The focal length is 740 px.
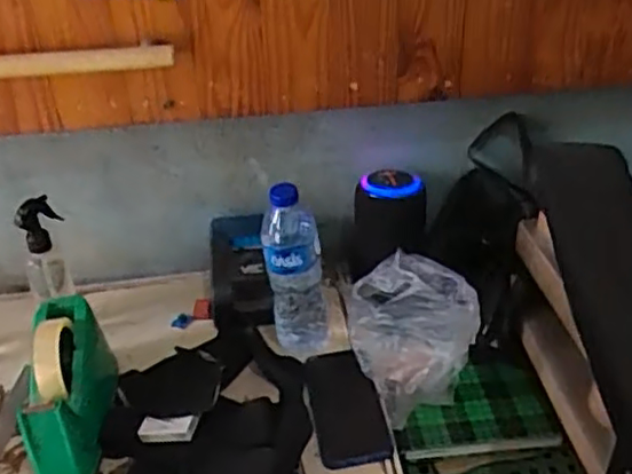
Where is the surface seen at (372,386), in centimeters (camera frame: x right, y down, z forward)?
(6.6, 17.3, 85.0)

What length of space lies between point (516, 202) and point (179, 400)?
0.526m

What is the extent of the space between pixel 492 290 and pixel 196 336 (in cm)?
40.4

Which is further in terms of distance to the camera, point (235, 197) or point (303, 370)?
point (235, 197)

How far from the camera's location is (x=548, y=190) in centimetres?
101.9

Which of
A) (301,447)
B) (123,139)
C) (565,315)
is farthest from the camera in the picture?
(123,139)

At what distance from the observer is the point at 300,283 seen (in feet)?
2.795

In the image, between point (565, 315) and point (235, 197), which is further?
point (235, 197)

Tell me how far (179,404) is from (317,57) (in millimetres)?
453

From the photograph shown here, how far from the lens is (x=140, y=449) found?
0.809 metres

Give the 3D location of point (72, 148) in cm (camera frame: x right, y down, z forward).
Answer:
(-33.4, -12.2, 103.1)

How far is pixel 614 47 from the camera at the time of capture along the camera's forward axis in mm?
935

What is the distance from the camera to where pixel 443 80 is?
92.6 centimetres

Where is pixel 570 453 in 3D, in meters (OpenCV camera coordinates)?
(0.296, 0.253, 0.842)

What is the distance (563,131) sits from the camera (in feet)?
3.609

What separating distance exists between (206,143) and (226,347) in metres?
0.284

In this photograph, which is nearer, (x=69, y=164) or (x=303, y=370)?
(x=303, y=370)

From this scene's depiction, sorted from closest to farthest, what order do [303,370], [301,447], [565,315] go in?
[301,447], [565,315], [303,370]

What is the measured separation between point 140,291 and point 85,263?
0.090 metres

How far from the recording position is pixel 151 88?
0.909m

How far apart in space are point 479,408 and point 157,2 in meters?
0.622

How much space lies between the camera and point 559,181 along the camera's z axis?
3.288 ft

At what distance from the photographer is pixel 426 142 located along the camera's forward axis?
102.7 cm
